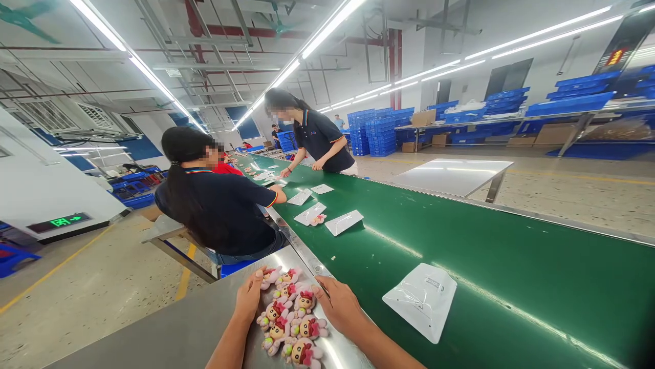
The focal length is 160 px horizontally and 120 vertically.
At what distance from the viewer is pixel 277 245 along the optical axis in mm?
867

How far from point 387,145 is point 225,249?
13.166ft

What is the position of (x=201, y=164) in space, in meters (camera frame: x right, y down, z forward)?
(-0.513, -0.135, 0.675)

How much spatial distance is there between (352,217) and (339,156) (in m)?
0.746

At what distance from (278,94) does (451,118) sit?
318.7 cm

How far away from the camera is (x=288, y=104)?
3.347ft

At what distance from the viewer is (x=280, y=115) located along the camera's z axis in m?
1.053

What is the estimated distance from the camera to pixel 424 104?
501.0cm

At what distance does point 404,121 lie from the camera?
3.722m

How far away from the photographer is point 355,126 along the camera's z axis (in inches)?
146.24

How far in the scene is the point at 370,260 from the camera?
457mm

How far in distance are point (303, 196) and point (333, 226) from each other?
0.358 m

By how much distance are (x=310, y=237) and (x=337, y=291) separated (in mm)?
272

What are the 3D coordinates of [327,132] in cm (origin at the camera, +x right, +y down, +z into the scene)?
(3.0, -48.5, 105.3)

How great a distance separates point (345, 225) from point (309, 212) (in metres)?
0.195

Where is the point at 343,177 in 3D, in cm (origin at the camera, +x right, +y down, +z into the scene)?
(16.6, -11.4, 127.5)

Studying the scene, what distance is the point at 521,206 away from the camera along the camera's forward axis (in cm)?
156.3

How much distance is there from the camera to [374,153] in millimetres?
3921
